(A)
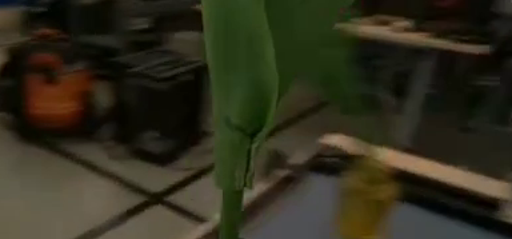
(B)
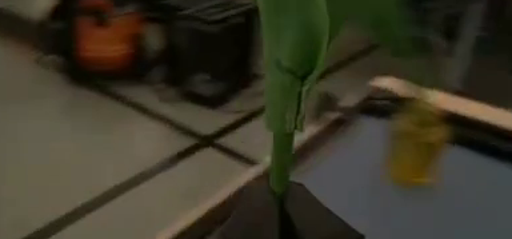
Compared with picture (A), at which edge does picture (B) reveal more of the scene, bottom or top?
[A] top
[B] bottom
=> B
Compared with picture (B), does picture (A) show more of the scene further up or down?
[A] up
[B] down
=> A
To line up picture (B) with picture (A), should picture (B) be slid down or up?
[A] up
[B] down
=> B
